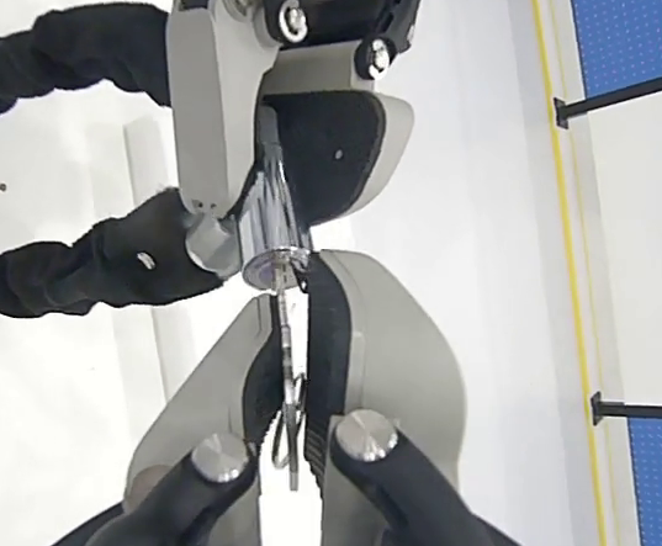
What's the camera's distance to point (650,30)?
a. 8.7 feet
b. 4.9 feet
a

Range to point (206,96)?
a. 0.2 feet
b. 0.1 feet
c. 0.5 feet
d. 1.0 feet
c

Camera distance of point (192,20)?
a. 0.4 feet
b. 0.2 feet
a

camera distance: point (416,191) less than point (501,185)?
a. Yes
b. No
a

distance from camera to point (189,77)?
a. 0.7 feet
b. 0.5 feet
b

